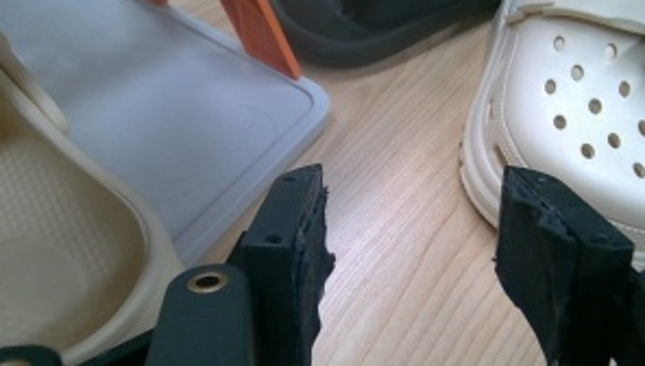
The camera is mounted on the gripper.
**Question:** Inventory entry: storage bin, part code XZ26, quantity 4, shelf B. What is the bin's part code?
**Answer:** The storage bin's part code is XZ26.

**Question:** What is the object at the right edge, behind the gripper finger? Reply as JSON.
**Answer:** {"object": "white clog"}

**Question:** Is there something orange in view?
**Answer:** Yes, near the top.

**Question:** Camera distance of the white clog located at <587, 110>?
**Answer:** 22.7 cm.

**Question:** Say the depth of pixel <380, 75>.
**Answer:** 32.5 cm.

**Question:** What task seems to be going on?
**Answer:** A gripper seems to be sorting or arranging footwear on a wooden surface.

